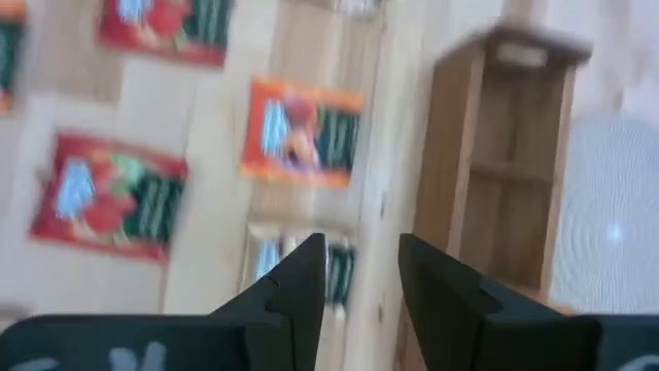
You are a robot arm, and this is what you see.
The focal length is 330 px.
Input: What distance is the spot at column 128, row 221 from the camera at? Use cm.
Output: 20.4 cm
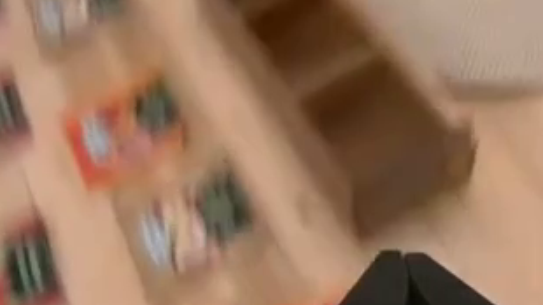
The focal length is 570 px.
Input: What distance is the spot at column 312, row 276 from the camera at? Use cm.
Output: 32.5 cm
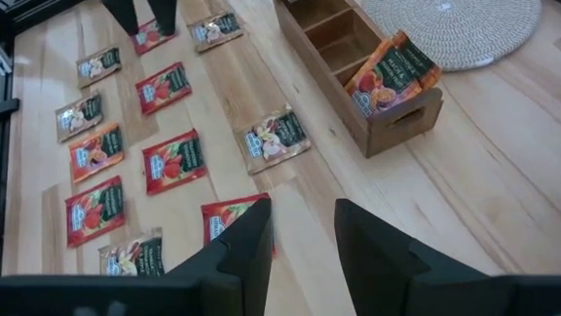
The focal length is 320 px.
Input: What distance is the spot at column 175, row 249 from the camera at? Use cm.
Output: 33.4 cm
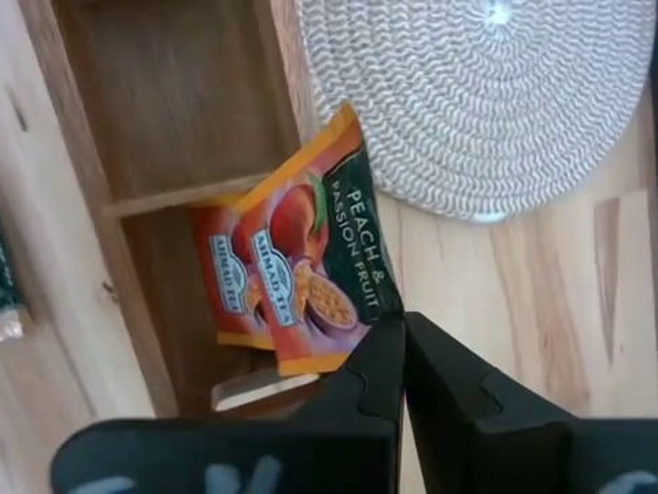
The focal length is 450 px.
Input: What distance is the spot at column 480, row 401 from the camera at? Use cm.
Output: 6.2 cm
